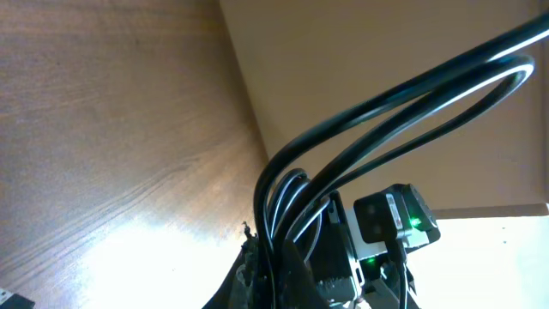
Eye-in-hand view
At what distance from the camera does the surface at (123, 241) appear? roughly 428 millimeters
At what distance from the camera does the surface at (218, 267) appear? roughly 634 millimeters
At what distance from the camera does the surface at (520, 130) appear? roughly 743 millimeters
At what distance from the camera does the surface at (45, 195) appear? roughly 341 millimeters
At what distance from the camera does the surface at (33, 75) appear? roughly 350 millimeters
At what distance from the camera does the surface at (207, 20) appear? roughly 764 millimeters
